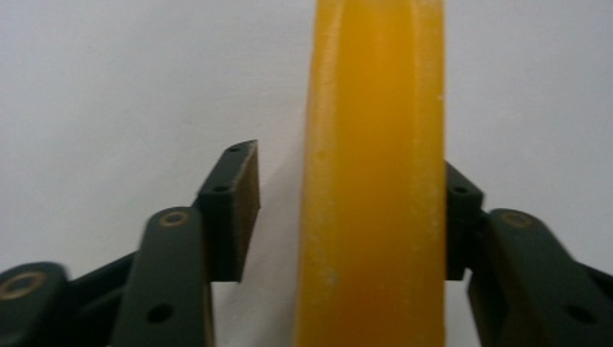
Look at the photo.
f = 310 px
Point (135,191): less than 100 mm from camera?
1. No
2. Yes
1.
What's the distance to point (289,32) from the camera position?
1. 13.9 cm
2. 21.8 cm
1.
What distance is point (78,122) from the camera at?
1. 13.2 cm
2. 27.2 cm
1.
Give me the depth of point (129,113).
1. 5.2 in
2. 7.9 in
1.
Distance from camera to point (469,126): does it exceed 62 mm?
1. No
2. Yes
2.
